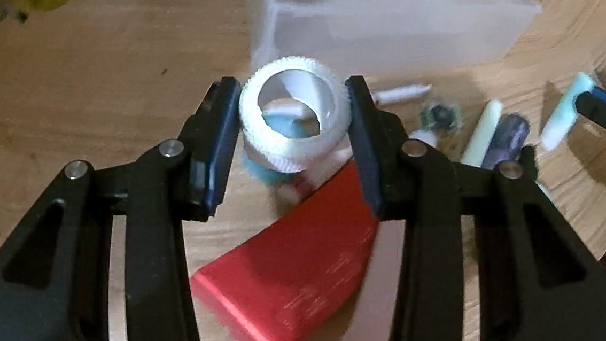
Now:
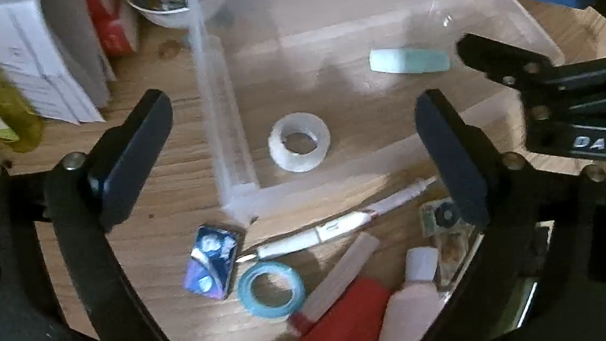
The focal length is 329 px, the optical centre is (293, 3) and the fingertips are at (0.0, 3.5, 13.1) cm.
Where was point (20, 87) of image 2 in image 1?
out of view
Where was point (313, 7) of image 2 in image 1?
out of view
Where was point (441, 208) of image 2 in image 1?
[437, 109]
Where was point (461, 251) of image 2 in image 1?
[460, 139]
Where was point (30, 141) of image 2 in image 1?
[53, 2]
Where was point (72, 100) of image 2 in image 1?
out of view
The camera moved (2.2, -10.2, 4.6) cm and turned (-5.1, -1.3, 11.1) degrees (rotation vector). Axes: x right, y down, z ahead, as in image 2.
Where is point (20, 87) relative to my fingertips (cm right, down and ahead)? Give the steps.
Match in image 1: out of view, so can't triangulate
Depth ~ 18.5 cm
Right of the camera ~ -21.5 cm
Down from the camera ~ 6.6 cm
Offset = (right, down, depth) - fingertips = (-21.5, 6.6, 18.5) - (0.0, 3.5, 13.1) = (-21.5, 3.1, 5.4) cm
Would the fingertips close on that exact spot? no
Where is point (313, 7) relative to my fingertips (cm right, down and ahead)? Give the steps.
Match in image 1: out of view, so can't triangulate
Depth ~ 29.0 cm
Right of the camera = (x - centre x) * depth / focal length = (313 - 293) * 29.0 / 329 = 1.8 cm
Down from the camera = (y - centre y) * depth / focal length = (7 - 3) * 29.0 / 329 = 0.4 cm
Offset = (right, down, depth) - fingertips = (1.8, 0.4, 29.0) - (0.0, 3.5, 13.1) = (1.8, -3.1, 15.9) cm
Would the fingertips close on that exact spot? no
